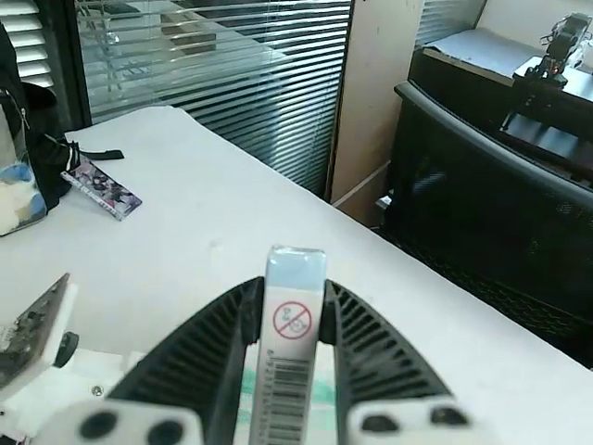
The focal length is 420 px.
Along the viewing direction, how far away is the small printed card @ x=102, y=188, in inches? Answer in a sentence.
The depth of the small printed card @ x=102, y=188 is 22.9in.
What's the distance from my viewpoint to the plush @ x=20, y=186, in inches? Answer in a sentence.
The plush @ x=20, y=186 lies at roughly 19.5in from the camera.
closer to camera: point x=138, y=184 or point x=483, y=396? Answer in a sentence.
For point x=138, y=184 versus point x=483, y=396, closer to the camera is point x=483, y=396.
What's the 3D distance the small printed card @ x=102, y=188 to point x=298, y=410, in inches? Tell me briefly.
Straight-line distance, the small printed card @ x=102, y=188 to point x=298, y=410: 21.2in.
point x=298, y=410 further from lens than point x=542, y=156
Nope.
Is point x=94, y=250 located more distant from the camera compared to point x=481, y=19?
Nope.
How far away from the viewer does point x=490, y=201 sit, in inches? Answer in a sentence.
The range from the camera to point x=490, y=201 is 24.2in.
